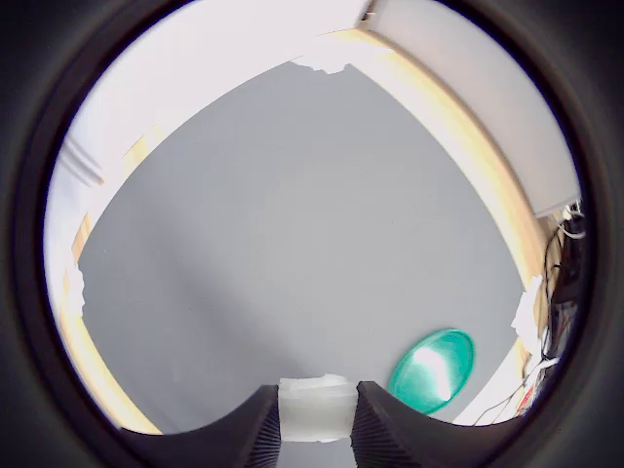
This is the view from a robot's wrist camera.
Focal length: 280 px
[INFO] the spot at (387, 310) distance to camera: 18.1 centimeters.
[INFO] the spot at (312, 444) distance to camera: 15.7 centimeters.
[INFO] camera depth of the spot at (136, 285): 16.3 centimeters.
